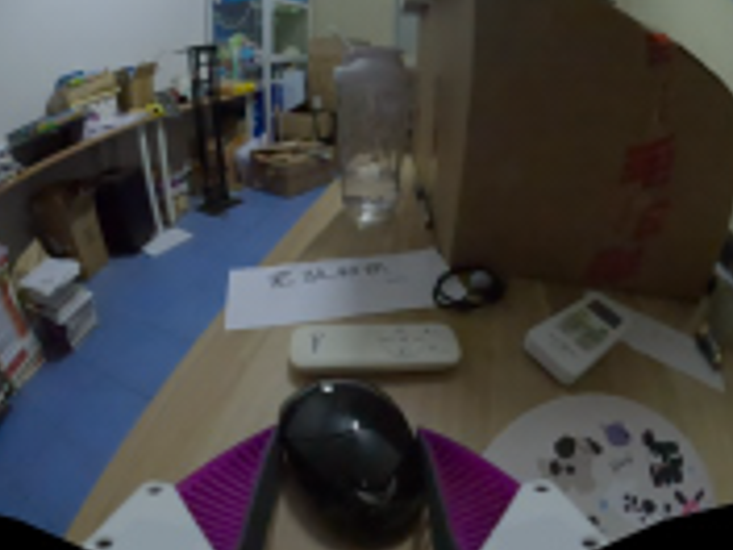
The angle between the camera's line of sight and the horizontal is 32°.
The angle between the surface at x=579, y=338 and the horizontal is 2°.
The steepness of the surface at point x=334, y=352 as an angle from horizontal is 1°.
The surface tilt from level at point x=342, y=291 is 0°.
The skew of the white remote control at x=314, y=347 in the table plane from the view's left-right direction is 4°.
